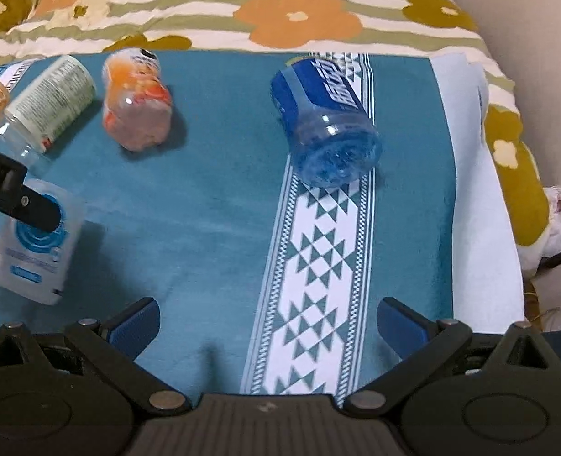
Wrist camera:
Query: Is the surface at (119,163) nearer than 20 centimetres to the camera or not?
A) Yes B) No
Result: B
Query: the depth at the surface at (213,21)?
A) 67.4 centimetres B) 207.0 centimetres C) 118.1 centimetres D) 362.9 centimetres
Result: A
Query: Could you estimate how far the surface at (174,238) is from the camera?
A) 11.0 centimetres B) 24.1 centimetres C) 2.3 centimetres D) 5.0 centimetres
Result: B
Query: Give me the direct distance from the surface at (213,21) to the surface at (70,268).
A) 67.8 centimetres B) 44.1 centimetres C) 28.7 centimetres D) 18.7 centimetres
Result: A
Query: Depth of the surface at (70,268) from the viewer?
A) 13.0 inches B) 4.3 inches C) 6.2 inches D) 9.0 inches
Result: D
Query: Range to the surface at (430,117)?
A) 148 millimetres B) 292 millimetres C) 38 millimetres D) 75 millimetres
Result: B
